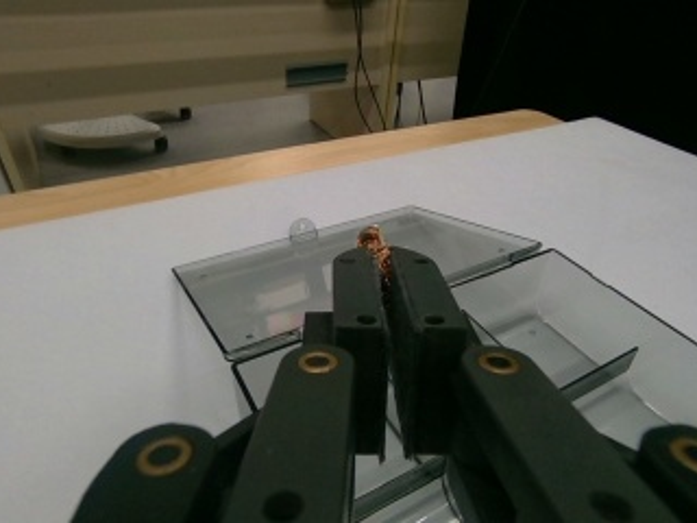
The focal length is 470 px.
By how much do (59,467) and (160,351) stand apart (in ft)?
0.221

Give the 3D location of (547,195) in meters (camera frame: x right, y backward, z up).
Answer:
(0.167, -0.403, 0.056)

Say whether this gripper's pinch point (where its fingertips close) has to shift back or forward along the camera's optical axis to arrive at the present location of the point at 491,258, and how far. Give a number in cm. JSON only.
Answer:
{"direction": "forward", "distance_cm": 13.3}

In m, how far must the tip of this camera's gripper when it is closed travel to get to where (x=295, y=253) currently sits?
0.200

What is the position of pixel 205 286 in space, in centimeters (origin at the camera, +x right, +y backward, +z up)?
(-8.6, -28.0, -1.5)

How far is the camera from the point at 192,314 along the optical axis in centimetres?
26.2

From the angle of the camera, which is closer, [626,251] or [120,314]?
[120,314]

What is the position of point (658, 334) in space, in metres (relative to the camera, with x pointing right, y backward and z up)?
(0.139, -0.216, -0.033)

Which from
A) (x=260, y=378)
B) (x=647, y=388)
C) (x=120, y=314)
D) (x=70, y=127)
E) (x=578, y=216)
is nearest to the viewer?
(x=260, y=378)

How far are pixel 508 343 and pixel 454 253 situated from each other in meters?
0.080

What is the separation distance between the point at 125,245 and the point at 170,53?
3.498 ft

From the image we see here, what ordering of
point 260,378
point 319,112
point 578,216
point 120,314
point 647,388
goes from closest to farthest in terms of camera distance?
point 260,378 → point 647,388 → point 120,314 → point 578,216 → point 319,112

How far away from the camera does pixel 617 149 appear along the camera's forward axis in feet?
1.617

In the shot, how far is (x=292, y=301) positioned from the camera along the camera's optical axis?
0.272 metres

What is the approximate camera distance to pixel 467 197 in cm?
39.2

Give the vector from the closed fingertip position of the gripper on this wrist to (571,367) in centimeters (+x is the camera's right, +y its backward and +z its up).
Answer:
(11.0, -13.4, -4.7)

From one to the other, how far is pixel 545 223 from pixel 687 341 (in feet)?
0.565

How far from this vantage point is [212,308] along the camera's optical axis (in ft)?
0.869

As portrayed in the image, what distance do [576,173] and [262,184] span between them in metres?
0.285

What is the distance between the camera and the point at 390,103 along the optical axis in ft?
5.229

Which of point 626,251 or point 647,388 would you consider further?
point 626,251

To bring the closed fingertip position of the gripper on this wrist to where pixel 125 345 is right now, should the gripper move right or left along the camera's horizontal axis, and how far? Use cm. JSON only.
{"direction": "left", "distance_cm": 12.1}

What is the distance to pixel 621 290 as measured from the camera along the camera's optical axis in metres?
0.305

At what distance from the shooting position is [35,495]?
0.580 feet

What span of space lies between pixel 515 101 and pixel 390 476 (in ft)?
4.285

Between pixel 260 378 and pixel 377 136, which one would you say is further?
pixel 377 136

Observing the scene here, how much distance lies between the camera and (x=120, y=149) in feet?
5.864
